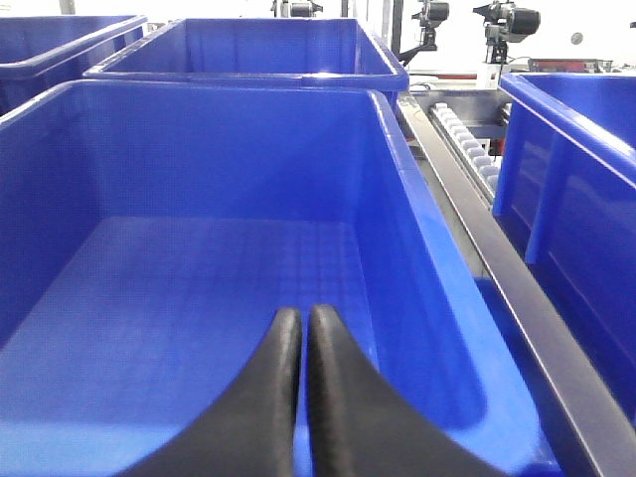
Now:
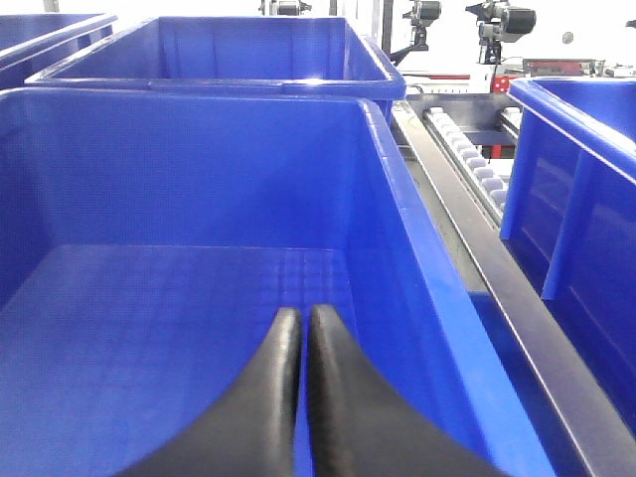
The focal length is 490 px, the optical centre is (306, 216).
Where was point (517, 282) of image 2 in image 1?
[503, 248]
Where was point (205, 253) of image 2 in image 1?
[233, 225]
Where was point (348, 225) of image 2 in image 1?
[358, 200]
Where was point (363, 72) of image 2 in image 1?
[371, 67]
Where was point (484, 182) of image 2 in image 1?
[482, 169]
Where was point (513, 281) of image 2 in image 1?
[500, 247]
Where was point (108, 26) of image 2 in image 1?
[139, 27]
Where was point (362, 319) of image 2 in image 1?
[369, 274]
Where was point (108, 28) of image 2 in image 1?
[139, 29]
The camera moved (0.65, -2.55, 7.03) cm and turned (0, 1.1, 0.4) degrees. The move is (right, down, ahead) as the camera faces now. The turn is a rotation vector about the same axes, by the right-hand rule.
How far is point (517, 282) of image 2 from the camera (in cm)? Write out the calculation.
In image 1: (503, 248)
Lens distortion: small
Corrected for the turn = (503, 248) rotated by (0, -1.1, -0.4) degrees = (492, 246)
Parallax in y = 246 − 282 = -36 px
Pixels from centre = 246 − 216 = 30 px
Depth = (focal length × move down − pixels from centre × move ahead) / parallax = (490 × (-2.55) − 30 × 7.03) / (-36) = (-1249.5 − 210.9) / (-36) = -1460.4 / (-36) = 40.6 cm
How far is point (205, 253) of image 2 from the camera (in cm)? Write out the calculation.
In image 1: (233, 225)
Lens distortion: small
Corrected for the turn = (233, 225) rotated by (0, -1.1, -0.4) degrees = (223, 226)
Parallax in y = 226 − 253 = -27 px
Pixels from centre = 226 − 216 = 10 px
Depth = (focal length × move down − pixels from centre × move ahead) / parallax = (490 × (-2.55) − 10 × 7.03) / (-27) = (-1249.5 − 70.3) / (-27) = -1319.8 / (-27) = 48.9 cm
